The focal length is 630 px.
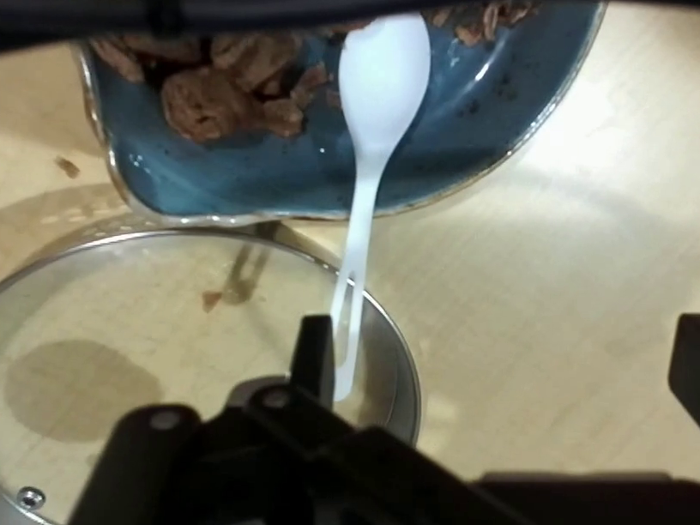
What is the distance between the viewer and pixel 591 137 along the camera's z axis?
0.28 meters

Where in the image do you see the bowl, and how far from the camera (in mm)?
(497, 130), 242 mm

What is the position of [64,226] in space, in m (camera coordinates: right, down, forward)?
(-0.113, -0.014, 0.260)

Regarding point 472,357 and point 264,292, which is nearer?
point 264,292

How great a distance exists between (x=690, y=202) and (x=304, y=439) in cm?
27.7

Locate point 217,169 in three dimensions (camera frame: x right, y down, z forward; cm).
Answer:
(-4.6, -3.3, 22.6)

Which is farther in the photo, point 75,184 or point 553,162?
point 553,162

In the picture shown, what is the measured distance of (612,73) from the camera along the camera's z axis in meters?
0.27

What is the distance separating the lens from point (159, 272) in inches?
10.83

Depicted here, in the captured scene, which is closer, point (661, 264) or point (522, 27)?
point (522, 27)

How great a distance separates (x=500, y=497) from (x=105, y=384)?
247 mm

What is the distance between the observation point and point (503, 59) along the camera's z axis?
0.804ft

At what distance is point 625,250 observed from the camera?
1.027 ft

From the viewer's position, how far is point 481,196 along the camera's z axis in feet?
0.94

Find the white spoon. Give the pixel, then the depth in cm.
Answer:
[381, 88], 23.4 cm

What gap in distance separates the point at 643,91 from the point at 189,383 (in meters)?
0.25

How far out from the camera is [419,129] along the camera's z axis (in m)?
0.25

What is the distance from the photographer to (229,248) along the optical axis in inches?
10.85

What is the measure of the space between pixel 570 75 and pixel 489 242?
91mm
